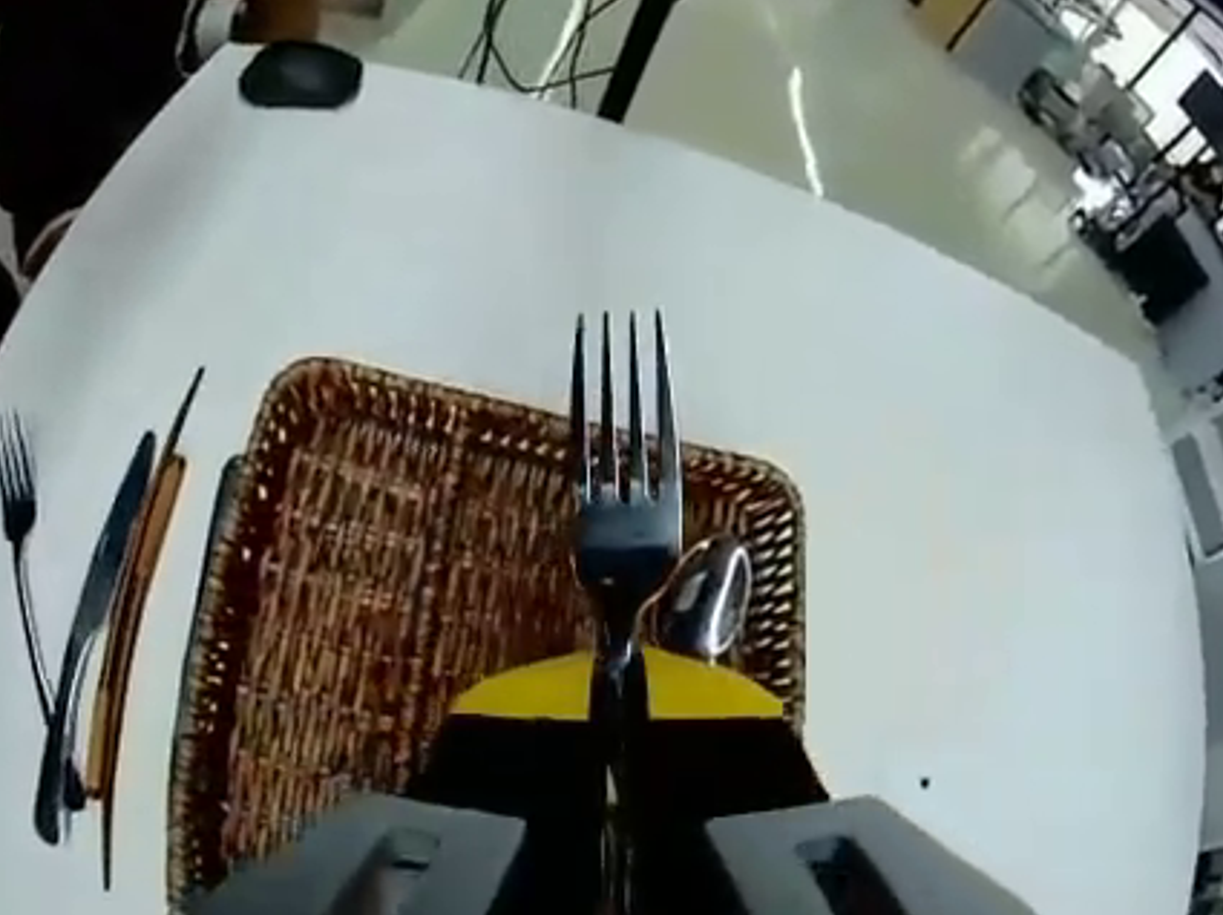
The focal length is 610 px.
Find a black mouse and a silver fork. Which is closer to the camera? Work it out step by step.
Black mouse: pixel (297, 73), depth ≈ 36.9 cm
Silver fork: pixel (628, 525), depth ≈ 13.2 cm
Depths: 13.2 < 36.9
Closer to the camera: silver fork
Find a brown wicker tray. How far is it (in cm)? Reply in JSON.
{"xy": [387, 574], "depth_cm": 25.5}
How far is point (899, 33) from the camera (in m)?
3.67
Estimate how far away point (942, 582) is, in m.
0.35
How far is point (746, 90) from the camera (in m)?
2.35
